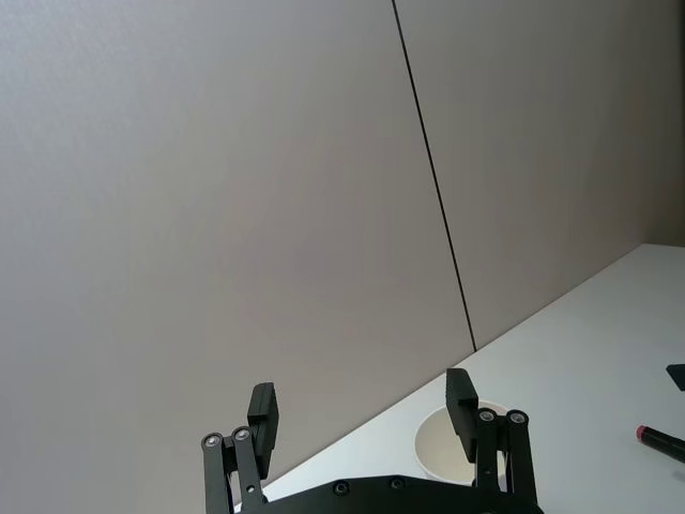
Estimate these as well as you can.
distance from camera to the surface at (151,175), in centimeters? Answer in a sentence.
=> The depth of the surface at (151,175) is 39.8 cm.
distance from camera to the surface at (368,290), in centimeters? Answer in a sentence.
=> The depth of the surface at (368,290) is 52.8 cm.
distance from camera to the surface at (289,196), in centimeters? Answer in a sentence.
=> The depth of the surface at (289,196) is 46.6 cm.
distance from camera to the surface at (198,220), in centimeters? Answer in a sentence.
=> The depth of the surface at (198,220) is 42.4 cm.
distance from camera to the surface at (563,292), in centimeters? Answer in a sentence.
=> The depth of the surface at (563,292) is 69.7 cm.
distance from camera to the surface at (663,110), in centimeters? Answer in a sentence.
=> The depth of the surface at (663,110) is 73.7 cm.
